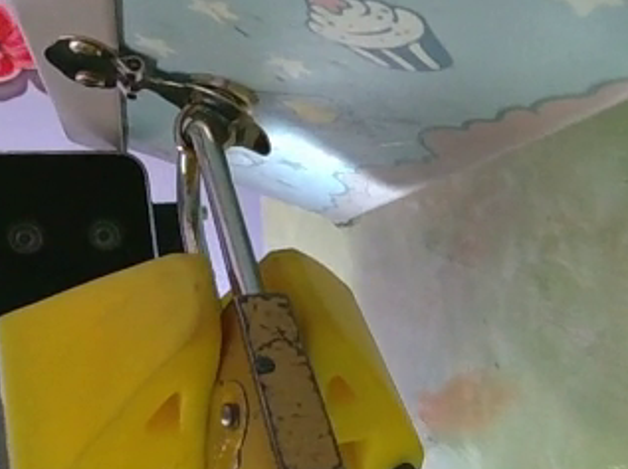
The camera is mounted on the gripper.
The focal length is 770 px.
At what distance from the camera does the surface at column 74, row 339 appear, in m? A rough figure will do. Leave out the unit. 0.10
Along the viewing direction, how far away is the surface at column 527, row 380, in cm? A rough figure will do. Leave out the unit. 22
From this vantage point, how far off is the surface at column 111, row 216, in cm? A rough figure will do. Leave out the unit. 19
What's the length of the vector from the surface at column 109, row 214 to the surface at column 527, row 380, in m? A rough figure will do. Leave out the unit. 0.13
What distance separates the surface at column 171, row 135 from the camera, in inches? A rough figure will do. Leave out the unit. 6
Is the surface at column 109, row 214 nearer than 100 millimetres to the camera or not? no
